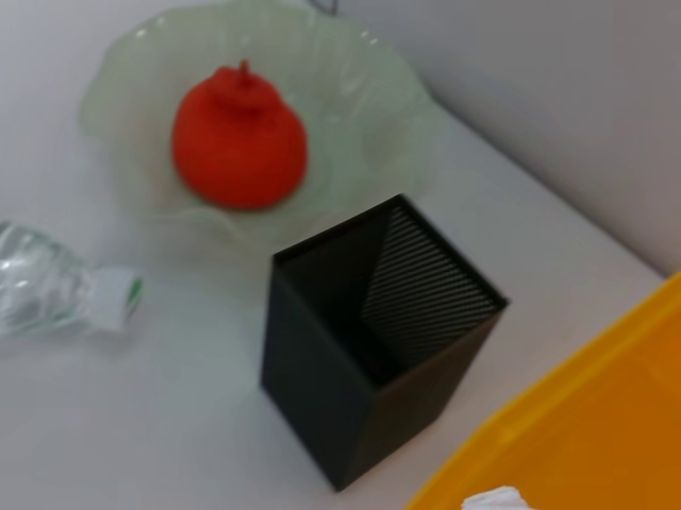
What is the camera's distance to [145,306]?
36.6 centimetres

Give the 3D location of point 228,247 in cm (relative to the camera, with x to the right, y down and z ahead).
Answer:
(-7.4, -0.6, 39.9)

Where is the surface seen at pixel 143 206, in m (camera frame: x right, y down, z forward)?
(-0.129, -0.032, 0.409)

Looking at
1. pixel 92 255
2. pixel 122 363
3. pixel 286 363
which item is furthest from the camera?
pixel 92 255

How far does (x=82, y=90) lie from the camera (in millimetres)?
469

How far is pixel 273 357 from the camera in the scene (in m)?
0.297

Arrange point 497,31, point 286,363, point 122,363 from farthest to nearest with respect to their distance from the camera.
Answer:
point 497,31 > point 122,363 > point 286,363

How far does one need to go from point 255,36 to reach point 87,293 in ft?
0.773

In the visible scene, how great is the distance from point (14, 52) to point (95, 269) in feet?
0.821

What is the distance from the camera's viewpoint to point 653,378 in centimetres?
38.0

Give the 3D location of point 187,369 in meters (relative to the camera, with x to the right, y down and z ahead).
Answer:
(-0.085, 0.060, 0.345)

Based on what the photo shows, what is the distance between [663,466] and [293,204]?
262mm

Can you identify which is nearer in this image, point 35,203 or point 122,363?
point 122,363

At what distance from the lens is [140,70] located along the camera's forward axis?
1.393 feet

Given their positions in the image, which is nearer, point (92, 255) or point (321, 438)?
point (321, 438)

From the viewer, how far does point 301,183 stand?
43.2 cm

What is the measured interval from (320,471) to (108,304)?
0.133 metres

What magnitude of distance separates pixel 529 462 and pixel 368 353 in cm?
10.0

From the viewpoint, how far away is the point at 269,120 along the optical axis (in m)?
0.387

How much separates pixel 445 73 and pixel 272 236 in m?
0.192

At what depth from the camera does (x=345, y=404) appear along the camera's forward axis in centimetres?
24.9

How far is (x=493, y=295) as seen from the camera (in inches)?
10.52

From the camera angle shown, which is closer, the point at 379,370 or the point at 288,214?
the point at 379,370
